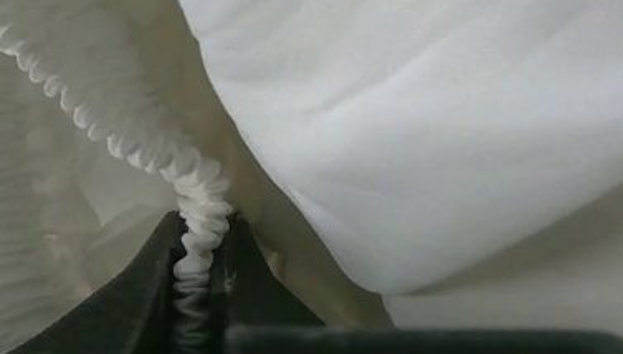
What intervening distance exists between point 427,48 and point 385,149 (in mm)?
15

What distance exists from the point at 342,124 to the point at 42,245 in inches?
4.63

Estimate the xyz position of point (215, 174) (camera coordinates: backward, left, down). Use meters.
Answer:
(-0.133, 0.018, -0.001)

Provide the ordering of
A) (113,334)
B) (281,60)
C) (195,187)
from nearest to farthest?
(113,334)
(281,60)
(195,187)

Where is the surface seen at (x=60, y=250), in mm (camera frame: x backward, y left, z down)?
(-188, 68, 20)

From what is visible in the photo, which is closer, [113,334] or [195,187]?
[113,334]

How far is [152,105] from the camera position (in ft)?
0.45

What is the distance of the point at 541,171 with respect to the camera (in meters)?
0.09

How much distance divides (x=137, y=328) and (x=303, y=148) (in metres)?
0.04

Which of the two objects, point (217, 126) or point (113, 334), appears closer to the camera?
point (113, 334)

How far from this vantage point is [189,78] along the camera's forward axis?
0.14 meters

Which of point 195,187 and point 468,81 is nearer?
point 468,81

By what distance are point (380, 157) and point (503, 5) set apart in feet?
0.09

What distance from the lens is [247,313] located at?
0.09 metres

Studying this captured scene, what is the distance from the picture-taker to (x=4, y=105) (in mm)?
179

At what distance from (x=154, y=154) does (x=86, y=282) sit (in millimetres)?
73

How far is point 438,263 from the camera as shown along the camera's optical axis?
103 mm

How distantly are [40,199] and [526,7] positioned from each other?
0.479ft

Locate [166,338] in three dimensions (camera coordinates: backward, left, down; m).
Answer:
(-0.081, 0.017, 0.018)

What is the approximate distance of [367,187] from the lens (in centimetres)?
10.3

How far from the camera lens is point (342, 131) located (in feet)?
0.33

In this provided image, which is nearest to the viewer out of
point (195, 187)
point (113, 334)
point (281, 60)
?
point (113, 334)

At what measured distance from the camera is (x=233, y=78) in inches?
4.39
